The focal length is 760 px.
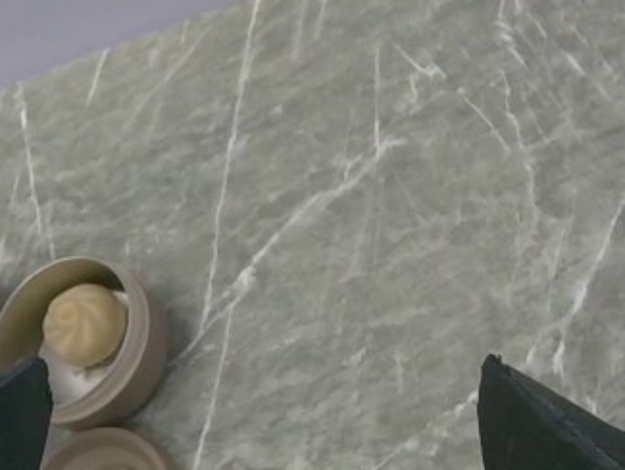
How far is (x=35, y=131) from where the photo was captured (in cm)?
67.1

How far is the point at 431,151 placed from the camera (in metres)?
0.540

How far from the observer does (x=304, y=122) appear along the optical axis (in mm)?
585

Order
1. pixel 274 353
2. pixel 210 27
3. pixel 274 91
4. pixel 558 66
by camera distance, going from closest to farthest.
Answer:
pixel 274 353 < pixel 558 66 < pixel 274 91 < pixel 210 27

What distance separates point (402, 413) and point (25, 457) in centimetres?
34.9

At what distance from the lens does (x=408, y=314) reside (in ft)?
1.597

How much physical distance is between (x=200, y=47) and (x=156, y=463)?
0.358m

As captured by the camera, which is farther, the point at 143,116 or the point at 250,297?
the point at 143,116

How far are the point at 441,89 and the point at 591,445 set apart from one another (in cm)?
48.5

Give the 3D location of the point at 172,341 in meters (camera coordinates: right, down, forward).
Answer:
(-0.100, 0.076, 0.530)

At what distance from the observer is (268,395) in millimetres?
489

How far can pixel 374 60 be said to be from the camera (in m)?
0.593

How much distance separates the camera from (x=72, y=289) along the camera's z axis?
0.528m

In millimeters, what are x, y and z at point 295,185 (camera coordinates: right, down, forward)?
(-13, -35, 561)

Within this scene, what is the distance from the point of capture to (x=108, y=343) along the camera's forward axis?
20.20 inches

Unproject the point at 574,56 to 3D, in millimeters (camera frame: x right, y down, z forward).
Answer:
(182, -123, 541)

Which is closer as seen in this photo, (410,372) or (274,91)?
(410,372)

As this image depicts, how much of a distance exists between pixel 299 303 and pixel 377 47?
0.713ft

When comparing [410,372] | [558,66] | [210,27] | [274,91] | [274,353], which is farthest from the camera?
[210,27]

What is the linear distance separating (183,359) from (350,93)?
9.30 inches

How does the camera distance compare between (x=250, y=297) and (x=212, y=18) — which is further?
(x=212, y=18)

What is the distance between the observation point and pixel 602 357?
44.0 centimetres

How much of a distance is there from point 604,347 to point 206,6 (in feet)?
1.447
